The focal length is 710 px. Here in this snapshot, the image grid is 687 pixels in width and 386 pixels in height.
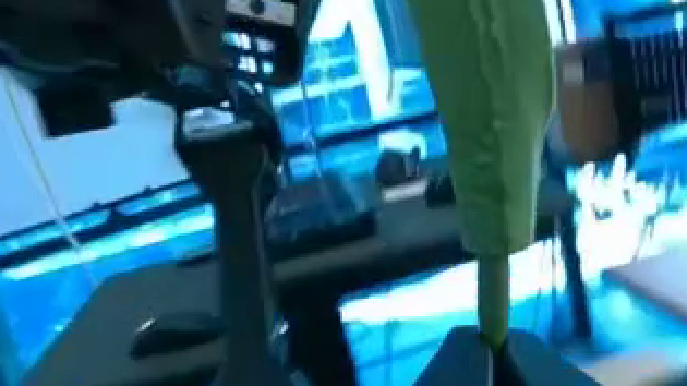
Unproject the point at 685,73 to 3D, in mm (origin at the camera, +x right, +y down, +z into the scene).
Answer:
(1069, -377, 2121)

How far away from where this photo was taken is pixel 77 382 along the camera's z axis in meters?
0.939

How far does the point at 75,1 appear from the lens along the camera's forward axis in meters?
0.262

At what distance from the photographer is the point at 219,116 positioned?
0.626m

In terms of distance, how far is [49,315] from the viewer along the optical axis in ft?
9.732

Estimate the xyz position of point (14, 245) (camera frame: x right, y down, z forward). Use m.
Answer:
(-1.246, 0.206, 2.880)

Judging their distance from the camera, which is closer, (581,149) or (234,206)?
(234,206)

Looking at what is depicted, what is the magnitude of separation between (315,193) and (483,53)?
1.088m

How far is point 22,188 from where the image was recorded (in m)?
2.846

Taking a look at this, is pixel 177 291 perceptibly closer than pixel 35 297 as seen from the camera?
Yes

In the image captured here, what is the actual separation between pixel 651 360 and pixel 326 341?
1.312 ft

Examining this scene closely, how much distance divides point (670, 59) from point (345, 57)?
149.7 centimetres

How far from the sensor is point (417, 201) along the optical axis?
1089mm

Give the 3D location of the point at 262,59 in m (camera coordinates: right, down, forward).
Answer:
(-0.031, -0.052, 0.292)

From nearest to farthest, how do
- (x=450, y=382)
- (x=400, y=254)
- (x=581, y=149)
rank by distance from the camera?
(x=450, y=382), (x=400, y=254), (x=581, y=149)

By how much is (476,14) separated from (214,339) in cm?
91.0

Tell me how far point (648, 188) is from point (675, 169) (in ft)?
0.407

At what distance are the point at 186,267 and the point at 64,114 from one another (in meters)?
1.065

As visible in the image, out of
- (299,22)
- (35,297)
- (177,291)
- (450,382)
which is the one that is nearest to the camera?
(450,382)

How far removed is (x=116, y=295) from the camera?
131.2 centimetres

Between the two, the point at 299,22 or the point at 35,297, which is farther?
the point at 35,297

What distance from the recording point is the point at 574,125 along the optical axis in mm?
2251

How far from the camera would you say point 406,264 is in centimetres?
90.7
